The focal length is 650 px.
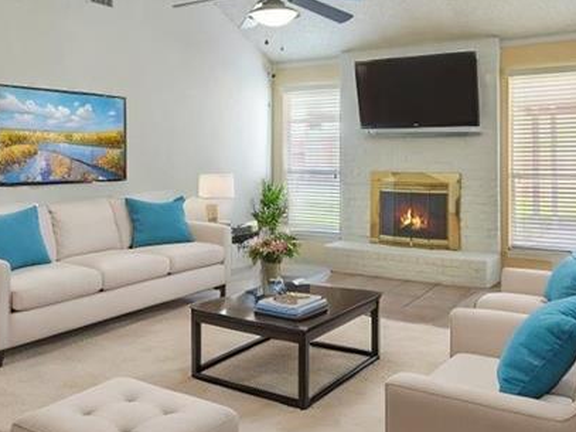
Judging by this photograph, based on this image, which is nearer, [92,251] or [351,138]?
[92,251]

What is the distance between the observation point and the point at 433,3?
6.24 m

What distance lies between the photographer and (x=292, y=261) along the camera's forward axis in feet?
26.4

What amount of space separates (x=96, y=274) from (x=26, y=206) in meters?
0.96

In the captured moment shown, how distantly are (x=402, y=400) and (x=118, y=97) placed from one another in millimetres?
4501

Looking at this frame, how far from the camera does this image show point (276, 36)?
24.3ft

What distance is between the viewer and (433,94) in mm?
6835

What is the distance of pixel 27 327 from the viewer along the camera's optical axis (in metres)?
4.10

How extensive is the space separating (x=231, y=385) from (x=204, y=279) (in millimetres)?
2061

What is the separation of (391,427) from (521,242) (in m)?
5.17

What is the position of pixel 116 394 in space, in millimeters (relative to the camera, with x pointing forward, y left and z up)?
(2544, 664, -674)

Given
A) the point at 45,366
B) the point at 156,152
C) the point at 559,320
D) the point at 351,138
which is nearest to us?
the point at 559,320

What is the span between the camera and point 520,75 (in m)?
6.71

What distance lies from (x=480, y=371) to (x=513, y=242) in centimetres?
444

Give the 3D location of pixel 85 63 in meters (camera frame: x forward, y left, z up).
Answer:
(5.50, 1.78, 1.35)

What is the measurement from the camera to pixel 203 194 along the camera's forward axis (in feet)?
21.3

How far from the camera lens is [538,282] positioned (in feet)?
13.2

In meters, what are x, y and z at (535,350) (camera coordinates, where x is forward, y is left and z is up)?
(2.18, -0.80, -0.42)

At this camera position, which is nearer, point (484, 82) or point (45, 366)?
point (45, 366)

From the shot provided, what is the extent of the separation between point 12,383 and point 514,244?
506 cm

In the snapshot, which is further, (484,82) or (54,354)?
(484,82)

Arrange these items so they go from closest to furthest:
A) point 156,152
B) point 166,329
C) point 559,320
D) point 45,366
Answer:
point 559,320 < point 45,366 < point 166,329 < point 156,152

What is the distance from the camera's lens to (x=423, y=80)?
6858mm
